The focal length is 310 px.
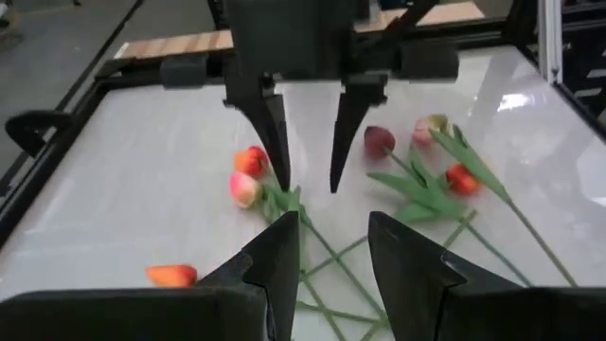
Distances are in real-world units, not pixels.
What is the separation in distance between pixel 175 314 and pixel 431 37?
612mm

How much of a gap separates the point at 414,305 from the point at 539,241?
11.83 inches

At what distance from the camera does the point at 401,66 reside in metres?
0.180

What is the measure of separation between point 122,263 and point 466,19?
0.660 meters

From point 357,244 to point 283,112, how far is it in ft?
0.532

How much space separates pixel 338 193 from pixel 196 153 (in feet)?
0.682

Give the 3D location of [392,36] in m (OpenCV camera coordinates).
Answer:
(0.144, -0.228, 0.508)

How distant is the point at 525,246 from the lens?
0.292 m

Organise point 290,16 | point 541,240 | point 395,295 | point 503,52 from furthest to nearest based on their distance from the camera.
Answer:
point 503,52, point 541,240, point 290,16, point 395,295

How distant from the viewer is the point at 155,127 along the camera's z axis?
47.2 centimetres

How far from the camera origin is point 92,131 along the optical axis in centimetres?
48.3

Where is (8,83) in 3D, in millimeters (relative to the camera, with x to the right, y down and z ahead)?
(-2298, -690, 2345)

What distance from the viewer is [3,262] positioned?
1.126 feet

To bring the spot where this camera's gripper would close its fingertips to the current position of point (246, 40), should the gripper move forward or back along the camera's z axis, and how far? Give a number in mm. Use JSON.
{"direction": "forward", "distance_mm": 27}

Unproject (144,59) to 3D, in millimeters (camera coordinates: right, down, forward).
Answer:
(-310, -218, 582)

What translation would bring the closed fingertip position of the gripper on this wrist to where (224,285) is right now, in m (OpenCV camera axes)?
(-0.026, 0.002, -0.051)

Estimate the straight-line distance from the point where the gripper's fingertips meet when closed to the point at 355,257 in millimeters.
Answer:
209

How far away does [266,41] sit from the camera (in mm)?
136

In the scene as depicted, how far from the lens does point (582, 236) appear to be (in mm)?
293

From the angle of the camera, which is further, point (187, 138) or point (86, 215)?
point (187, 138)

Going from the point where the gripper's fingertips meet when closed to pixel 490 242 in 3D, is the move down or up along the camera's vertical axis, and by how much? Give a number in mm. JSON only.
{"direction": "down", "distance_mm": 49}

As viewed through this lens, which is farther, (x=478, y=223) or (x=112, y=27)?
(x=112, y=27)

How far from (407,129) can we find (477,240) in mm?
171

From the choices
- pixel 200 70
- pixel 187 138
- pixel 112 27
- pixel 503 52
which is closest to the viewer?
pixel 200 70

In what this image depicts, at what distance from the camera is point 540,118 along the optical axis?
1.309 ft

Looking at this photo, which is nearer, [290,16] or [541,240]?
[290,16]

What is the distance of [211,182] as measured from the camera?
38.8 cm
